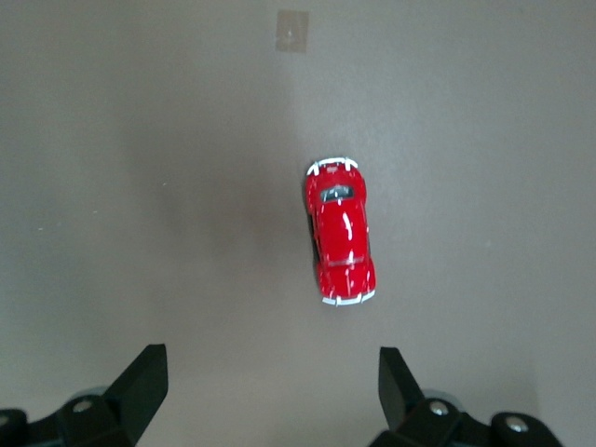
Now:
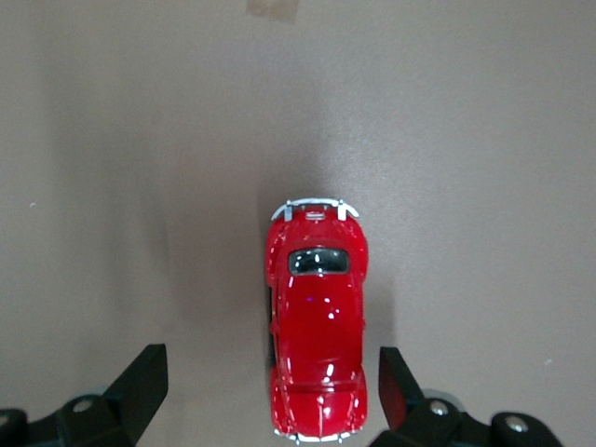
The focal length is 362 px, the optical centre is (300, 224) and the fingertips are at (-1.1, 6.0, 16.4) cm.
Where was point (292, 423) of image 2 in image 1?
[332, 289]
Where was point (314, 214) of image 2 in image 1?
[331, 168]
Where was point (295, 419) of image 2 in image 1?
[334, 287]
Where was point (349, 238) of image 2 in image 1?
[353, 180]
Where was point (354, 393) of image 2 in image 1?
[366, 267]
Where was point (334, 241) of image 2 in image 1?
[344, 183]
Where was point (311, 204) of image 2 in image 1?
[329, 163]
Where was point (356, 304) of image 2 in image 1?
[361, 217]
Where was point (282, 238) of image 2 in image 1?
[314, 184]
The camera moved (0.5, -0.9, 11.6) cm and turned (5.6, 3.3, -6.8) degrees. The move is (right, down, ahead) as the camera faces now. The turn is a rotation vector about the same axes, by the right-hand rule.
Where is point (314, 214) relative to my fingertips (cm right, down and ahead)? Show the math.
Same point in image 1: (331, 168)
Lens distortion: small
Without the rotation = (331, 168) rotated by (-5.6, -3.3, 6.8) degrees = (314, 207)
Disparity in y = 207 - 214 = -7 px, too small to triangulate
Depth by eye ≈ 15.2 cm
Right of the camera = (x - centre x) · depth / focal length = (314 - 300) · 15.2 / 362 = 0.6 cm
Down from the camera = (y - centre y) · depth / focal length = (214 - 224) · 15.2 / 362 = -0.4 cm
Offset = (right, down, depth) - fingertips = (0.6, -0.4, 15.2) - (-1.1, 6.0, 16.4) = (1.7, -6.4, -1.2) cm
Is that point where the fingertips would close? no
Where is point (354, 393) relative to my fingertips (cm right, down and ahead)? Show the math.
Same point in image 1: (366, 267)
Lens distortion: small
Without the rotation = (366, 267) rotated by (-5.6, -3.3, 6.8) degrees = (338, 309)
Disparity in y = 309 - 393 = -84 px
Pixels from centre = 309 - 224 = 85 px
Depth = (focal length · move down - pixels from centre · move ahead) / disparity = (362 · (-0.9) - 85 · 11.6) / (-84) = (-325.8 - 986) / (-84) = -1311.8 / (-84) = 15.6 cm
Right of the camera = (x - centre x) · depth / focal length = (354 - 300) · 15.6 / 362 = 2.3 cm
Down from the camera = (y - centre y) · depth / focal length = (393 - 224) · 15.6 / 362 = 7.3 cm
Offset = (right, down, depth) - fingertips = (2.3, 7.3, 15.6) - (-1.1, 6.0, 16.4) = (3.4, 1.3, -0.8) cm
Is that point where the fingertips would close? maybe
